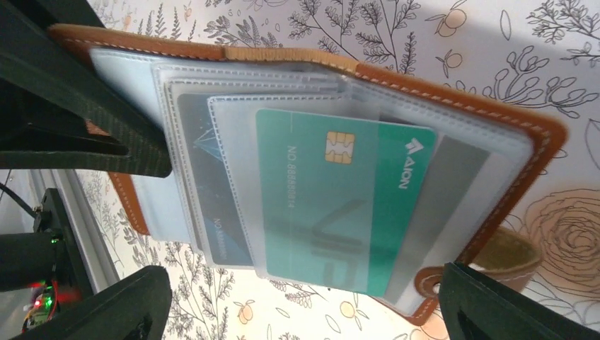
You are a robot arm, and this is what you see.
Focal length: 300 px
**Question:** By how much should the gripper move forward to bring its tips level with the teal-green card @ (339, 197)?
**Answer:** 16mm forward.

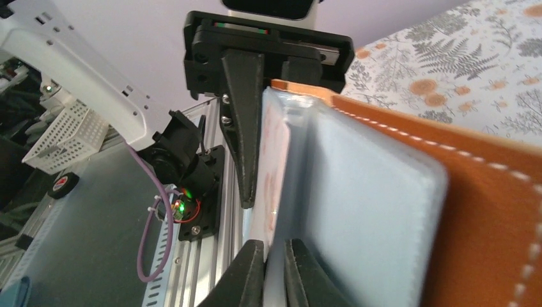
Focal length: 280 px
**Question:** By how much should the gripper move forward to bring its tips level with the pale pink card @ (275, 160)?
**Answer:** 19mm forward.

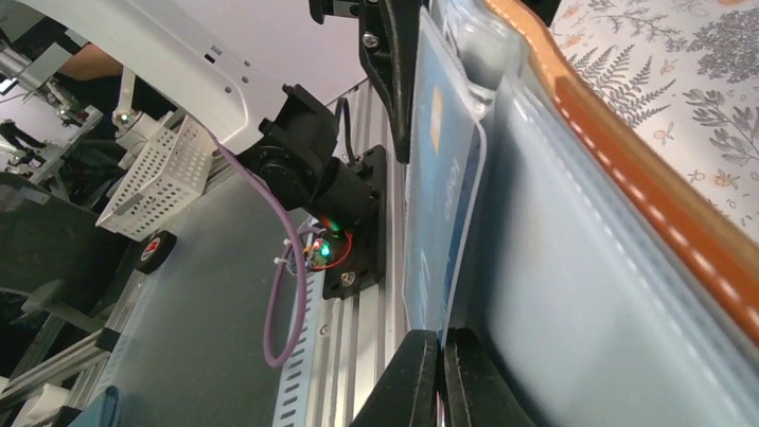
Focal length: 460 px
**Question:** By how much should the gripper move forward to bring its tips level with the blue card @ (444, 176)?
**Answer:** 13mm forward.

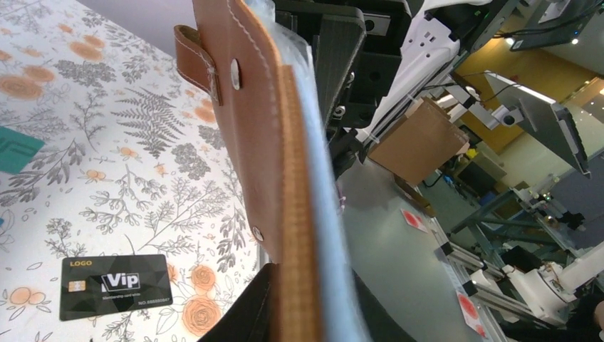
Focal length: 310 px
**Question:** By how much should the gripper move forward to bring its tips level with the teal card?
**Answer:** 201mm forward.

